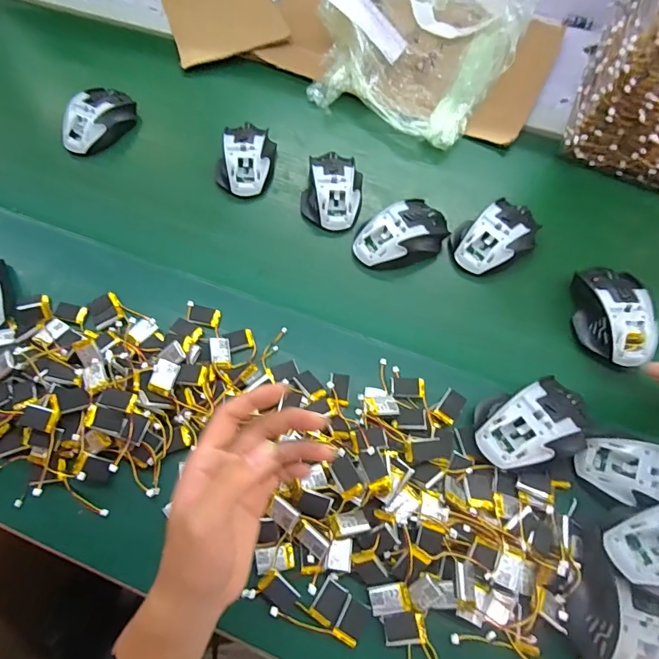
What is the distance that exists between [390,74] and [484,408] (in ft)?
1.644

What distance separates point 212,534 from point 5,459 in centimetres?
27.4

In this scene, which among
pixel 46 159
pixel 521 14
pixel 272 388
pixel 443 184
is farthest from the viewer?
pixel 46 159

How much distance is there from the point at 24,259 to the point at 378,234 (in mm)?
421

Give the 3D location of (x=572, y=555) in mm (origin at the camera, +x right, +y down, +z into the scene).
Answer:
(201, 191, 381)

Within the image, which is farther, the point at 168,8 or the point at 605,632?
the point at 168,8

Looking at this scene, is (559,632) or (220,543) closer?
(220,543)

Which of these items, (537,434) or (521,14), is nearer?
(537,434)

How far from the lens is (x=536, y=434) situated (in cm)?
39.6

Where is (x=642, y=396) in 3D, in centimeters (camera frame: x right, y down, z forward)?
(32.3, 7.1, 48.7)

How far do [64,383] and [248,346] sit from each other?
0.600 ft

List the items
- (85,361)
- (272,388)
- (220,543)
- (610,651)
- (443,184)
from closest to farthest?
(220,543)
(272,388)
(610,651)
(85,361)
(443,184)

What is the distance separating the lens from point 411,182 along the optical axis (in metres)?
0.600

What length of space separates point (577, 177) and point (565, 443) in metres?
0.402

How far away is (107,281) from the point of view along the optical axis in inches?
20.70

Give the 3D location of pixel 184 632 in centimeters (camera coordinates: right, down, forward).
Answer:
(-9.0, 18.5, 25.2)

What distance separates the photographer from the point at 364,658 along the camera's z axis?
1.123ft

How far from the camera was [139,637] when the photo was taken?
0.841 feet

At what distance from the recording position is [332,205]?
53.6cm

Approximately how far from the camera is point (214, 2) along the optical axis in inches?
28.30

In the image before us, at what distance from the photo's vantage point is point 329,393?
42.7cm

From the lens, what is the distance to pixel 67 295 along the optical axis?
1.614 ft

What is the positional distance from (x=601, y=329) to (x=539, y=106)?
390 mm
